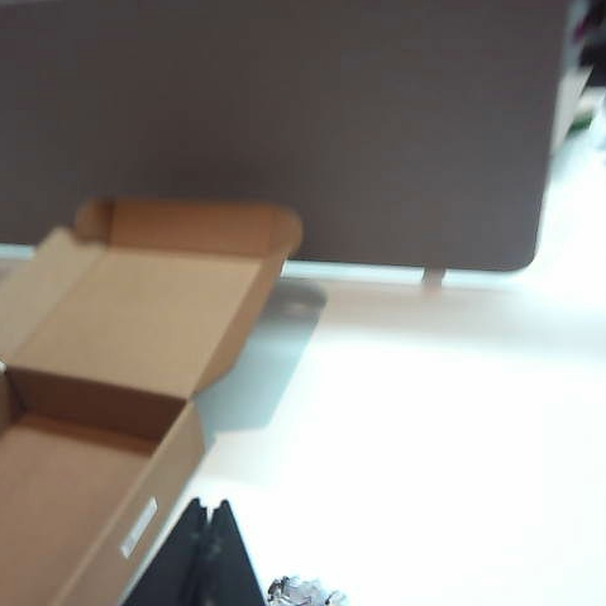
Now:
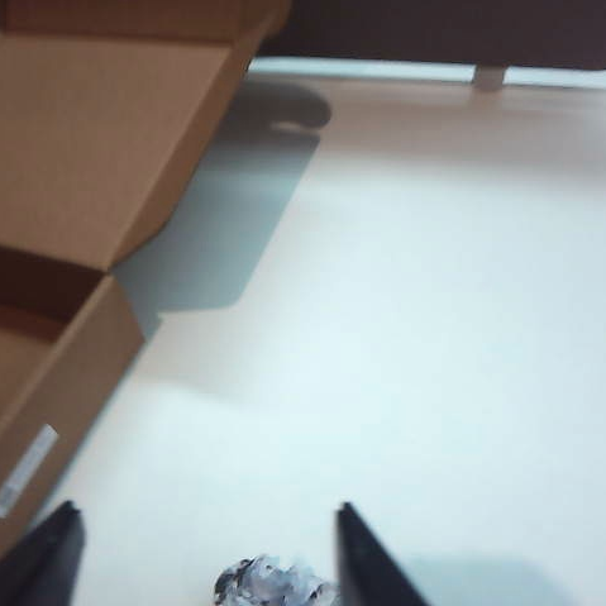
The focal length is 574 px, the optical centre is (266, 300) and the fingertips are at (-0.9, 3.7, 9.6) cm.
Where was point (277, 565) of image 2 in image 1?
[304, 579]
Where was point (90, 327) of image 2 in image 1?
[180, 433]
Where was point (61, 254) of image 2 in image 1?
[157, 389]
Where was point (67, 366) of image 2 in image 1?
[167, 458]
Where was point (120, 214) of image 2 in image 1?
[196, 364]
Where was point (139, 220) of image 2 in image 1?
[209, 367]
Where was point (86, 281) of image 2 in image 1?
[170, 410]
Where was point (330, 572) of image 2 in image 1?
[339, 589]
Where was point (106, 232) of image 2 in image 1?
[187, 375]
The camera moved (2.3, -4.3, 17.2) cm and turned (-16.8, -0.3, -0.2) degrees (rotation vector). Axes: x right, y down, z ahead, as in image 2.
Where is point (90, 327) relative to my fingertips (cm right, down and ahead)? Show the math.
In image 1: (180, 433)
Lens distortion: small
Without the rotation = (180, 433) rotated by (16.8, 0.3, 0.2) degrees = (185, 262)
Disparity in x = 185 - 90 = 95 px
Pixels from centre = 185 - 266 = -81 px
Depth = (focal length * move right - pixels from centre * move ahead) / disparity = (574 * 2.3 - (-81) * 17.2) / 95 = (1320.2 - (-1393.2)) / 95 = 2713.4 / 95 = 28.6 cm
Right of the camera = (x - centre x) * depth / focal length = (90 - 266) * 28.6 / 574 = -8.8 cm
Down from the camera = (y - centre y) * depth / focal length = (327 - 300) * 28.6 / 574 = 1.3 cm
Offset = (right, down, depth) - fingertips = (-8.8, 1.3, 28.6) - (-0.9, 3.7, 9.6) = (-7.9, -2.4, 19.0) cm
Between the fingers? no
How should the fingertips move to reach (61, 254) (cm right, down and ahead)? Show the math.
In image 1: (157, 389)
Lens distortion: small
Without the rotation = (157, 389) rotated by (16.8, 0.3, 0.2) degrees = (160, 219)
Disparity in x = 160 - 61 = 99 px
Pixels from centre = 160 - 266 = -106 px
Depth = (focal length * move right - pixels from centre * move ahead) / disparity = (574 * 2.3 - (-106) * 17.2) / 99 = (1320.2 - (-1823.2)) / 99 = 3143.4 / 99 = 31.8 cm
Right of the camera = (x - centre x) * depth / focal length = (61 - 266) * 31.8 / 574 = -11.4 cm
Down from the camera = (y - centre y) * depth / focal length = (254 - 300) * 31.8 / 574 = -2.5 cm
Offset = (right, down, depth) - fingertips = (-11.4, -2.5, 31.8) - (-0.9, 3.7, 9.6) = (-10.5, -6.2, 22.2) cm
Between the fingers? no
